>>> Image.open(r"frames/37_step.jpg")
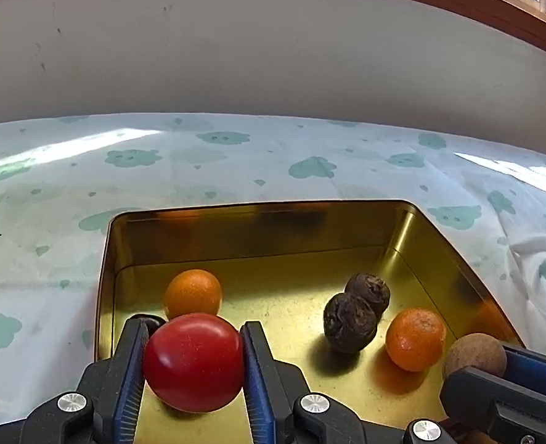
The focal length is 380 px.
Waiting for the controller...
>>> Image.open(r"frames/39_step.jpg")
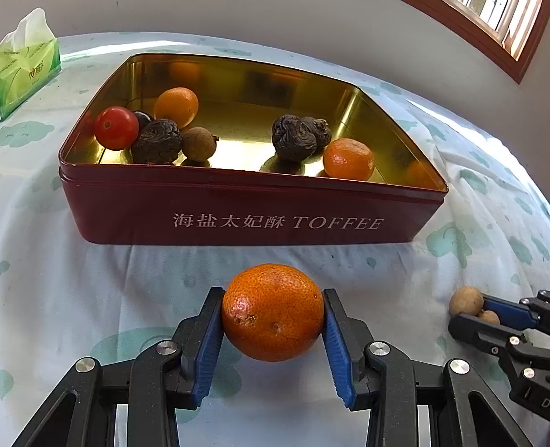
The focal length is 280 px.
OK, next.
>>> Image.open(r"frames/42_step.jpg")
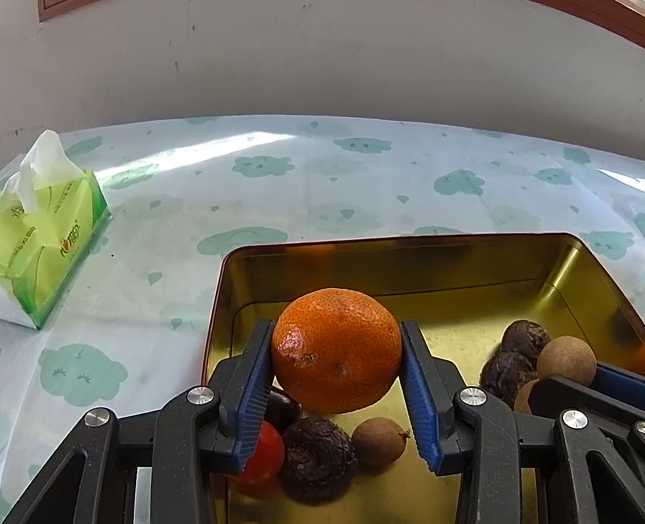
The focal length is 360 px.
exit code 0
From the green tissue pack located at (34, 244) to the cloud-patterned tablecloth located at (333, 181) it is 26.9 centimetres.
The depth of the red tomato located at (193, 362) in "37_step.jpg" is 9.6 centimetres.
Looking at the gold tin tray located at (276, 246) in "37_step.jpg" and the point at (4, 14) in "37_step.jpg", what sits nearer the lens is the gold tin tray located at (276, 246) in "37_step.jpg".
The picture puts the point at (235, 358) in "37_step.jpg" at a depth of 10.2 centimetres.
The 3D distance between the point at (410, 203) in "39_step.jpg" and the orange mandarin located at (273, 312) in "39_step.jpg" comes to 11.1 centimetres.
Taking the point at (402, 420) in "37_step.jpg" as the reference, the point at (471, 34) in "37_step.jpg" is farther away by 42.1 centimetres.
